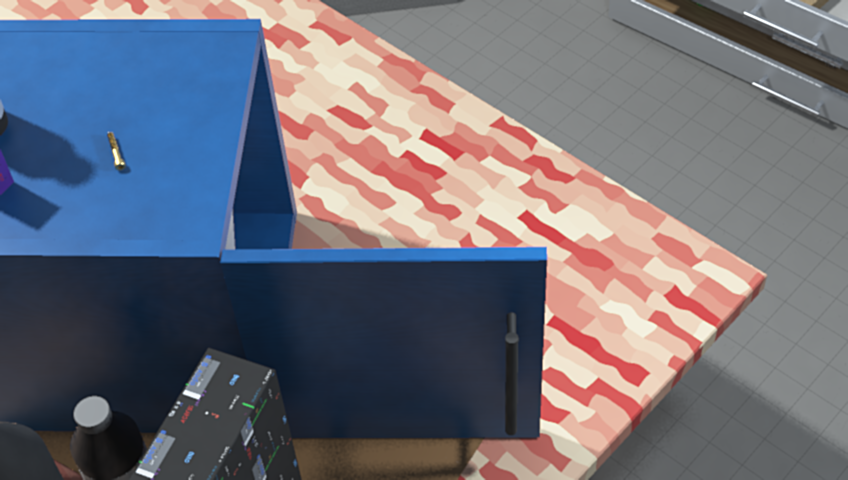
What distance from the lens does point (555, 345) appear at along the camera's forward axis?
1384mm

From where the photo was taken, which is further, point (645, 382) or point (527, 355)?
point (645, 382)

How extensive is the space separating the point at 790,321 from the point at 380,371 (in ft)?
3.675

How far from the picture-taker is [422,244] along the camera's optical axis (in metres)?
1.474

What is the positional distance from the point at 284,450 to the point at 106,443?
156 mm

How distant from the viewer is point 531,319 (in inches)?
45.48

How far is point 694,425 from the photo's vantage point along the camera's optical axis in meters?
2.044

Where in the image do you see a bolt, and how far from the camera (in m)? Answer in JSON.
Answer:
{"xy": [115, 151], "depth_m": 1.174}

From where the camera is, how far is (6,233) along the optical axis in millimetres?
1131

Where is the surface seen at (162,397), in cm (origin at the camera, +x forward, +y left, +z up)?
(128.5, 25.0, -15.1)

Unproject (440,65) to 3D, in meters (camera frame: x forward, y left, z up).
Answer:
(2.551, -0.031, 0.331)

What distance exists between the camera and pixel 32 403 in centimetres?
130.5

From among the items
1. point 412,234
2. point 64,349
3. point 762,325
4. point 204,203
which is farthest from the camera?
point 762,325

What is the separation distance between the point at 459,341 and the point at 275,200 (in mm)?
368

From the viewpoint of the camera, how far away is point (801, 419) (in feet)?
6.700

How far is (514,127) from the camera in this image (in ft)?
5.168

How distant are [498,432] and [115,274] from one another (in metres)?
0.407

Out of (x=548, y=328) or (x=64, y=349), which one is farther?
(x=548, y=328)
